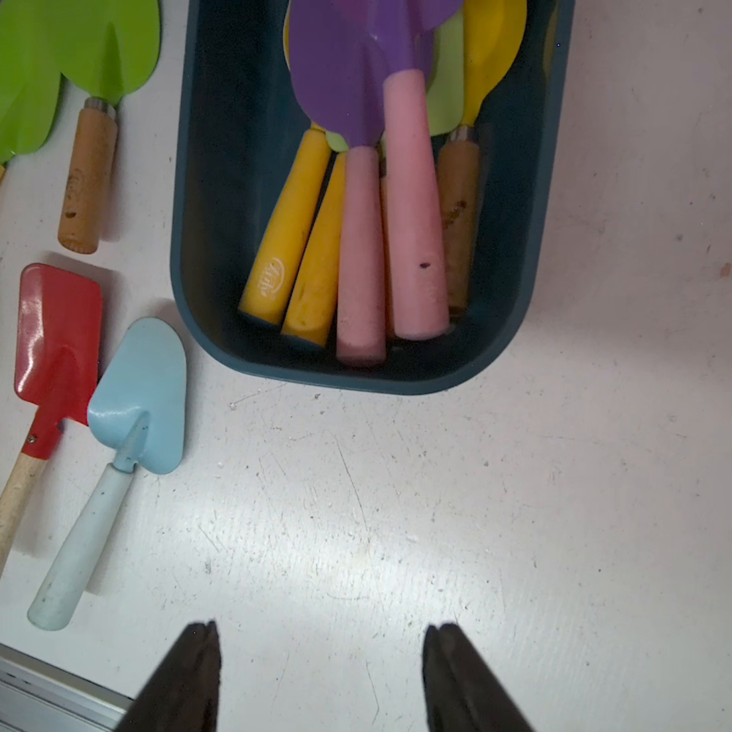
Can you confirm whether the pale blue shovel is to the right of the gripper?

No

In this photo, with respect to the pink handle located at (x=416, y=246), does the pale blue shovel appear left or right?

Left

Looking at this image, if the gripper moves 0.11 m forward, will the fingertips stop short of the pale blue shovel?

Yes

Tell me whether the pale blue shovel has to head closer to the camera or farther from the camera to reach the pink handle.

Closer

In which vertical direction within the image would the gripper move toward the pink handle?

Up

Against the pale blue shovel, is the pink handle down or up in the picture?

Up

